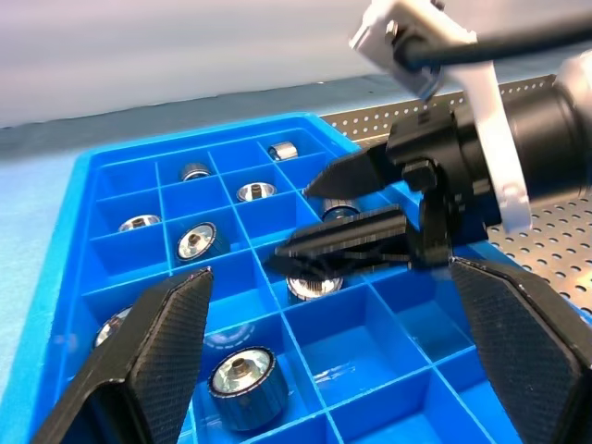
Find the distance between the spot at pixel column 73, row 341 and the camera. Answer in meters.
0.171 m
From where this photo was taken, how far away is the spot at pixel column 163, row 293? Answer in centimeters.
8.0 cm
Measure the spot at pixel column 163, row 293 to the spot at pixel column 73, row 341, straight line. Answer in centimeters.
12.6 cm
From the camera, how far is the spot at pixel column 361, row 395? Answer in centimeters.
15.0 cm
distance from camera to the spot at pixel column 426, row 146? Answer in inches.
5.9 in
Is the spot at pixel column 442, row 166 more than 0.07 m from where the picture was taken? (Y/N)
Y
